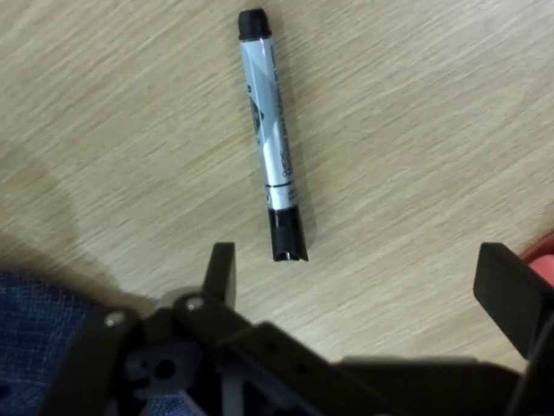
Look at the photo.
Query: Tell me how far into the scene the spot at pixel (121, 229) sits, measured from the camera. Report lengths in inches. Number only.
Result: 10.6
Query: Would you say the spot at pixel (333, 156) or the spot at pixel (528, 272) is farther from the camera?
Result: spot at pixel (333, 156)
Query: Please tell me the depth of the spot at pixel (311, 288) as seen from the camera. Report lengths in inches. Number only.
Result: 11.6
Query: What's the distance between the spot at pixel (275, 380) and the spot at pixel (121, 229)? Report lengths in inches. Number only.
Result: 8.3
Query: Find the distance between the spot at pixel (274, 6) and the camera. Report lengths in inches. Number only.
Result: 9.0
